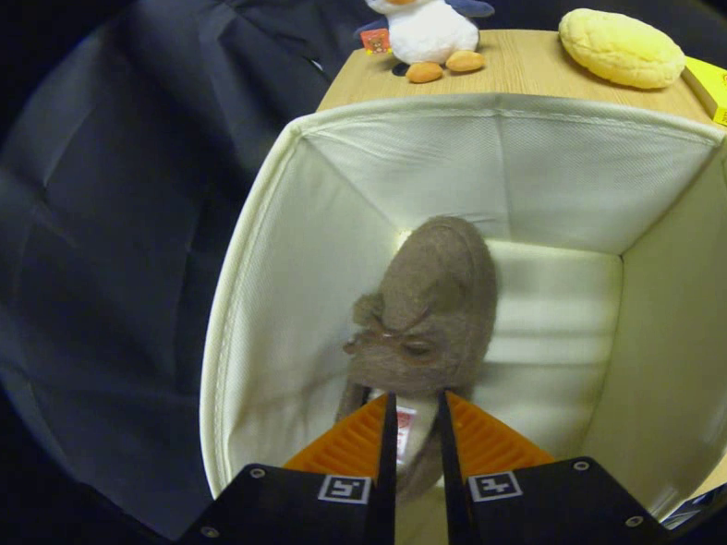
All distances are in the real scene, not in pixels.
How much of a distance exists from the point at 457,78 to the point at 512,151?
0.31 metres

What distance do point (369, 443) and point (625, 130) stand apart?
0.16 m

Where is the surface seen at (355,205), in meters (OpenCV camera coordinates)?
(-0.006, -0.048, 0.187)

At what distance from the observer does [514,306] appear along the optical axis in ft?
0.68

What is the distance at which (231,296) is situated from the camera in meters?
0.13

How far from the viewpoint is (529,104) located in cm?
7.9

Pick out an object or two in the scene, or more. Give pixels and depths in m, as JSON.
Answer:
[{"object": "open storage box", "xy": [277, 237], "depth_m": 0.145}, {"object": "brown shoe", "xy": [429, 300], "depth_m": 0.182}]

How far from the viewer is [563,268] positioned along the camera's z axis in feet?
0.63

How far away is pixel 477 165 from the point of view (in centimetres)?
12.8

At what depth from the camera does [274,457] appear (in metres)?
0.14

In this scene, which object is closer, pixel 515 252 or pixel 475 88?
pixel 515 252

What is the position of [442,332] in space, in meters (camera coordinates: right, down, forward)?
(0.047, 0.041, 0.173)

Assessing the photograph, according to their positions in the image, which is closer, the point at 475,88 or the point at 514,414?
the point at 514,414

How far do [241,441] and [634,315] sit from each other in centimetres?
24.9

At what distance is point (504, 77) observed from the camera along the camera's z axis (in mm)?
278

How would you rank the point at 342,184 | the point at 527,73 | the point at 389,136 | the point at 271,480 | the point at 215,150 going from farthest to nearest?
the point at 215,150 > the point at 527,73 > the point at 342,184 > the point at 389,136 > the point at 271,480

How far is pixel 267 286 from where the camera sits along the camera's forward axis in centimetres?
14.4

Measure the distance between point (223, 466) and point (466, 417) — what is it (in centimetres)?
13.2
